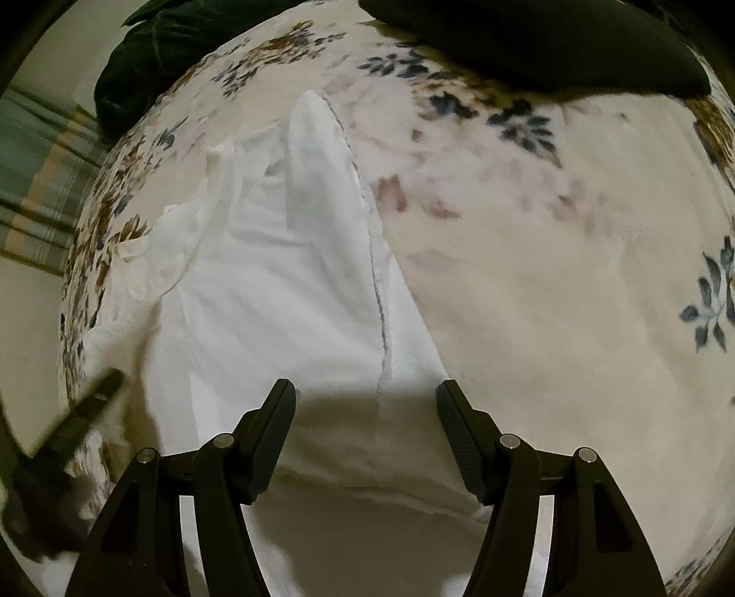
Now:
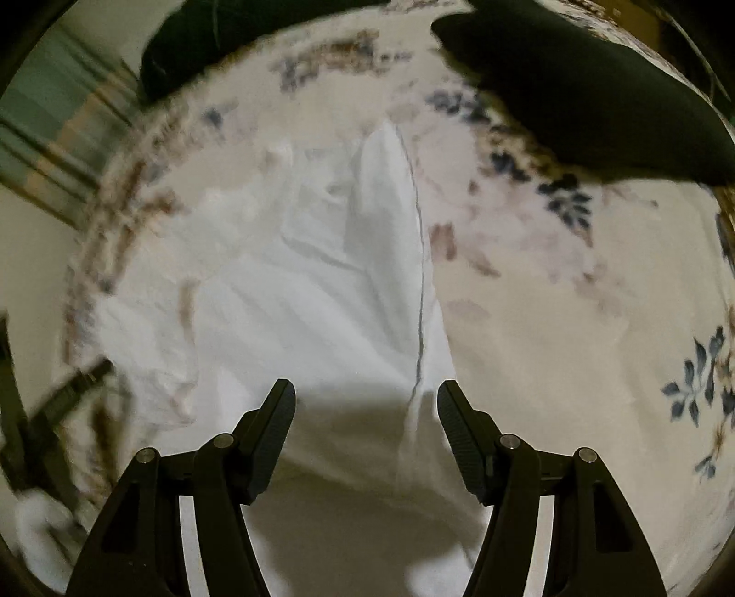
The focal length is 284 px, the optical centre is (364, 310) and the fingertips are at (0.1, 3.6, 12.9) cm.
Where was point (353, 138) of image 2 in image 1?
[286, 117]
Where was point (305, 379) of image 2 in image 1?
[267, 373]
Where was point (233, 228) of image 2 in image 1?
[187, 235]
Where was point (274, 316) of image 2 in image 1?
[231, 313]
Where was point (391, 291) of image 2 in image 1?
[335, 253]
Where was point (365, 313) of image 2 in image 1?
[317, 288]
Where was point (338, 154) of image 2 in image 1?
[271, 136]
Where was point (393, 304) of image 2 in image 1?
[340, 267]
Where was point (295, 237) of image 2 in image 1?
[242, 228]
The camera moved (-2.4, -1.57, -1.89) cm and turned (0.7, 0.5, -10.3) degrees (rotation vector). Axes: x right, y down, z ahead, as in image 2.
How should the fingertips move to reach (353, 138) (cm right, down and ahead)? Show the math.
Match in image 1: (286, 117)
Lens distortion: too large to triangulate
Depth by eye ≈ 20.4 cm
Right of the camera ≈ -0.9 cm
Down from the camera ≈ -14.3 cm
From the fingertips = (right, down, depth) - fingertips = (-0.9, -14.3, 20.4) - (0.1, 3.6, 12.9) = (-1.0, -17.9, 7.5) cm
Between the fingers? no
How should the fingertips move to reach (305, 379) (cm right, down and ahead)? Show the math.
Match in image 1: (267, 373)
Lens distortion: too large to triangulate
Depth by eye ≈ 15.9 cm
Right of the camera ≈ -3.4 cm
Down from the camera ≈ 4.0 cm
From the fingertips = (right, down, depth) - fingertips = (-3.4, 4.0, 15.9) - (0.1, 3.6, 12.9) = (-3.5, 0.4, 3.0) cm
Between the fingers? no
